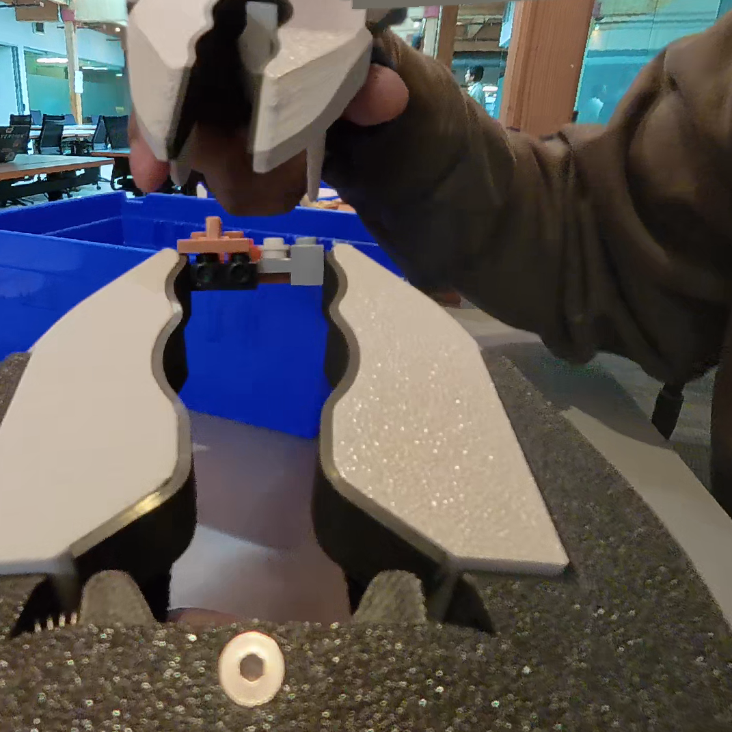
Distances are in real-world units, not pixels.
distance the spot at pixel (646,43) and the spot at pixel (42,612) 6.194m
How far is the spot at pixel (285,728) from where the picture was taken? 0.050m
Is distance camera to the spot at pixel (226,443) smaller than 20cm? No
